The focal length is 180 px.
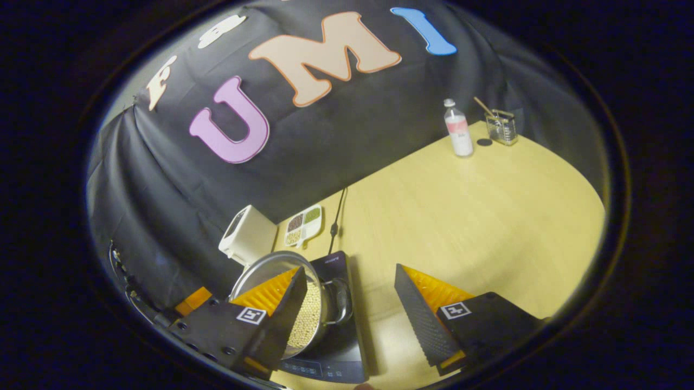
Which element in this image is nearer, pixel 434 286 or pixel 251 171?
pixel 434 286

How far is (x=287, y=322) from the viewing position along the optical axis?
8.0cm

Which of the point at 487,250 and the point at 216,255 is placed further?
the point at 216,255

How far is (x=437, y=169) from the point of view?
0.448m

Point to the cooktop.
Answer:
[336, 346]

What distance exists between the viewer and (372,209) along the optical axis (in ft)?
1.559

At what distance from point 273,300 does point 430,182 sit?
0.454 meters

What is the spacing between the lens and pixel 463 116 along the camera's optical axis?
33.6cm

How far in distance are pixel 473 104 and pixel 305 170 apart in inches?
27.77

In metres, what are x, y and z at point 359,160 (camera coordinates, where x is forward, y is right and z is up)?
(0.567, 0.039, 0.150)

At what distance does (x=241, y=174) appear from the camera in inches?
21.24

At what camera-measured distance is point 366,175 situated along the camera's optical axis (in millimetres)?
611

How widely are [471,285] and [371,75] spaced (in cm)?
60.8

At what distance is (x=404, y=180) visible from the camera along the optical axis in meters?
0.494

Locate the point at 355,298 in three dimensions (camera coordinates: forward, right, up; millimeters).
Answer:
(303, 16, -229)

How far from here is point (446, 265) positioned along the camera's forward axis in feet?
0.846

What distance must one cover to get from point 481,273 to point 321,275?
0.311 m

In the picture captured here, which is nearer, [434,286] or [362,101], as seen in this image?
[434,286]
